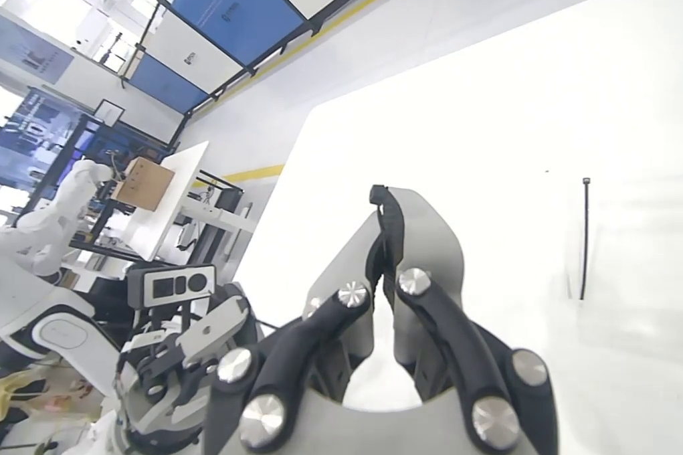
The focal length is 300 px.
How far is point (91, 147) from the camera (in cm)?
399.1
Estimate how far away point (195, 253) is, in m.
2.363
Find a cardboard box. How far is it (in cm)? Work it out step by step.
Location: (146, 183)
Opposite edges: (132, 205), (154, 162)
Span in the image = √((154 - 132)² + (205 - 162)²) = 48 px
Actual span ≈ 23.8 cm
Distance from the camera = focal length × actual span / span in the image = 300 × 23.8 / 48 = 148.8 cm
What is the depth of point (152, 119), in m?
4.785
